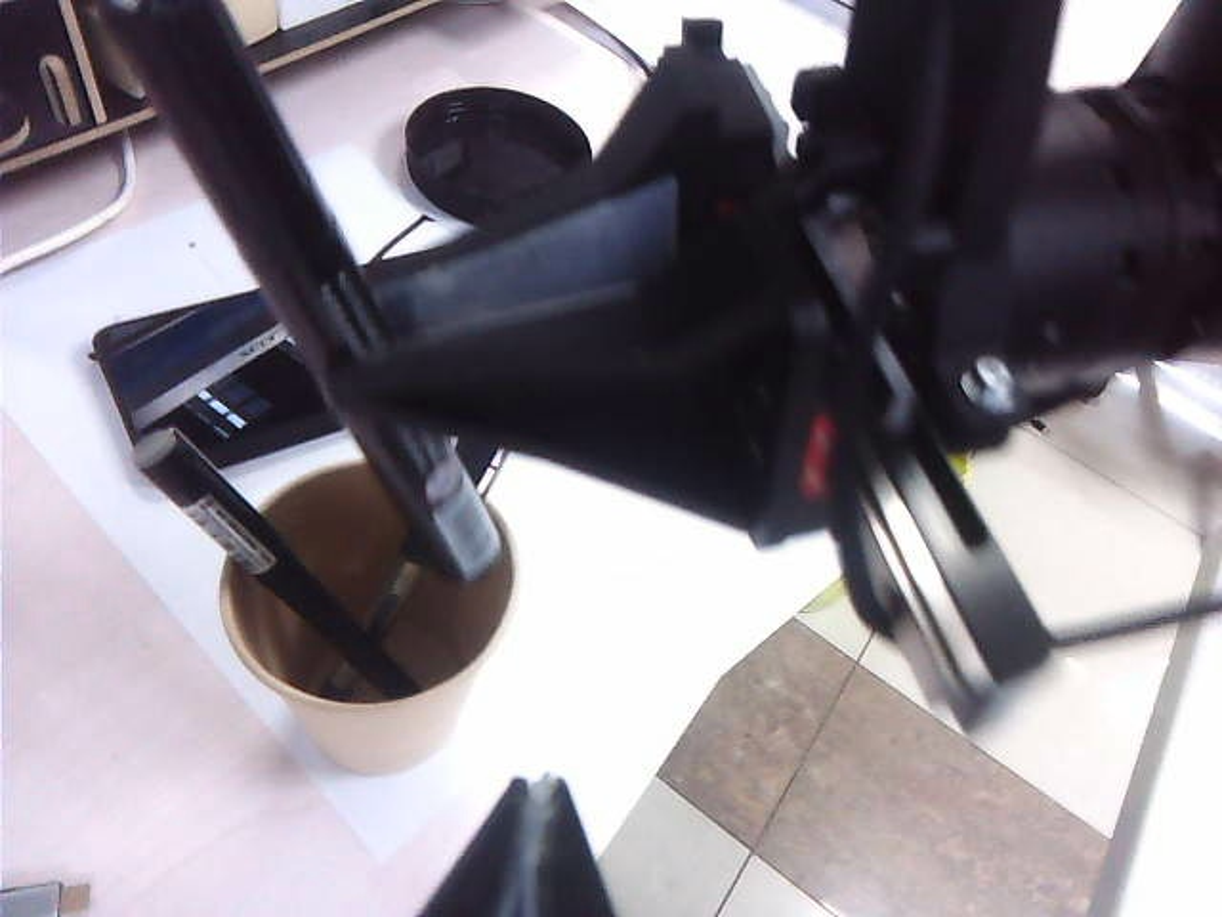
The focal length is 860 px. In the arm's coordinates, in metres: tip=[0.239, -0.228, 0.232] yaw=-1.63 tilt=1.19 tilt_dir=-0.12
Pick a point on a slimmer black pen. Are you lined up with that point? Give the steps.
Slimmer black pen: pixel (167, 457)
Where the gripper would land if it went straight down: below the picture
Offset right in the picture ≈ -0.087 m
Offset up in the picture ≈ 0.094 m
Picture right, in the arm's axes = (cos(yaw), sin(yaw)) = (cos(-1.63), sin(-1.63)) = (-0.059, -0.998)
Picture up, in the arm's axes = (-sin(yaw), cos(yaw)) = (0.998, -0.059)
Move = offset right * picture right + offset up * picture up = -0.087 * (-0.059, -0.998) + 0.094 * (0.998, -0.059) = (0.099, 0.081) m
Goal = tip + move = (0.239, -0.228) + (0.099, 0.081) = (0.338, -0.147) m
Length of the move = sqrt(0.099^2 + 0.081^2) = 0.128 m
Lined up (within 0.02 m)? 0.128 >= 0.02, so no
